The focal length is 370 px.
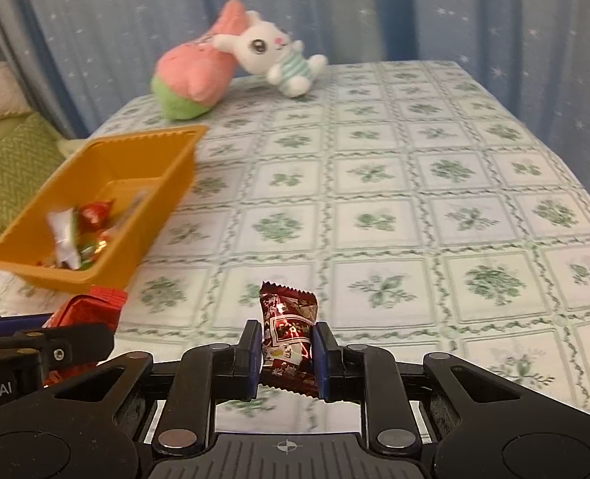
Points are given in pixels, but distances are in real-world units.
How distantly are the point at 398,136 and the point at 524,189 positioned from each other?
0.184 metres

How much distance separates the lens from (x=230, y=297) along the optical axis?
0.322 m

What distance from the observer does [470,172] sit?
404mm

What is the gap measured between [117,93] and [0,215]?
1.979ft

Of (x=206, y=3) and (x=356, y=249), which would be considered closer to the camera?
(x=356, y=249)

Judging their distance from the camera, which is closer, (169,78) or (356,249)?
(356,249)

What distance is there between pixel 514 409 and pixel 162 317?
0.305 metres

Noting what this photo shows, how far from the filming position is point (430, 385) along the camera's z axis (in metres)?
0.081

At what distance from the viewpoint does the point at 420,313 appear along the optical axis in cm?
27.7

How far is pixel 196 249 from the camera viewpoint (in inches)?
14.83

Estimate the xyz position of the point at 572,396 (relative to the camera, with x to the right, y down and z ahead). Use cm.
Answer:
(19.8, 11.1, 19.4)

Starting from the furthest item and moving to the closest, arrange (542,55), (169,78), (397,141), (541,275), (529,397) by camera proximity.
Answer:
(542,55) > (169,78) > (397,141) > (541,275) > (529,397)

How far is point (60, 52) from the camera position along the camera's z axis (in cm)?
108.0

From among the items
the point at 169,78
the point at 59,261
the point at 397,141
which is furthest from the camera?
the point at 169,78

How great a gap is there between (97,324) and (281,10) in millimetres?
879

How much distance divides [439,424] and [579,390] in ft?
0.741

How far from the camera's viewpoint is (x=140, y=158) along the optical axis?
0.490m

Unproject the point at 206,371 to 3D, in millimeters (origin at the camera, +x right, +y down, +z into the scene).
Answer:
(-20, 31, 81)

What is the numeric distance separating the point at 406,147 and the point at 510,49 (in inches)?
21.75

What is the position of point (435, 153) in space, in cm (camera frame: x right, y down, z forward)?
(17.6, -10.7, 43.7)

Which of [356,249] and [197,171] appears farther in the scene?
[197,171]

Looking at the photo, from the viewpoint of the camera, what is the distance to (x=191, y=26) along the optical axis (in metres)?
0.894

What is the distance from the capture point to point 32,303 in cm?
34.9
